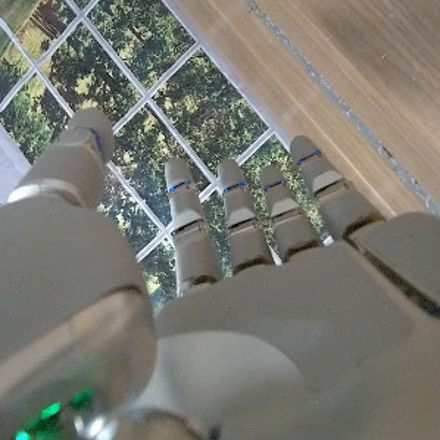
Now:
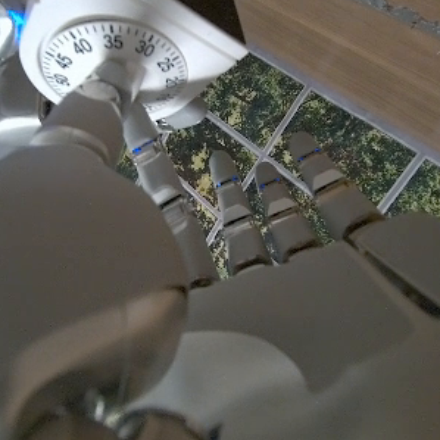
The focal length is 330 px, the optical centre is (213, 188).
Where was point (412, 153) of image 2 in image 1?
[265, 127]
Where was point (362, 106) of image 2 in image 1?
[237, 76]
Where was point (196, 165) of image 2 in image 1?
[80, 89]
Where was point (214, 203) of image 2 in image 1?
hidden
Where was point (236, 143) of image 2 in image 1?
[123, 77]
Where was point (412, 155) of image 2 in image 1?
[265, 128]
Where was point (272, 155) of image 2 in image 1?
[155, 98]
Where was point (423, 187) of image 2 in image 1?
[267, 157]
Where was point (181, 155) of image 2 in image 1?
[66, 74]
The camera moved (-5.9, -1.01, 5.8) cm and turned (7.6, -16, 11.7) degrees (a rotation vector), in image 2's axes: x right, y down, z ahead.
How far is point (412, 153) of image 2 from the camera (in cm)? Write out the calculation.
Same point in image 1: (265, 127)
Lens distortion: small, but non-square pixels can throw off triangulation
Estimated depth ≈ 48.9 cm
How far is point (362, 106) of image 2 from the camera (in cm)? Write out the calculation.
Same point in image 1: (237, 76)
Lens distortion: small, but non-square pixels can throw off triangulation
Estimated depth ≈ 51.2 cm
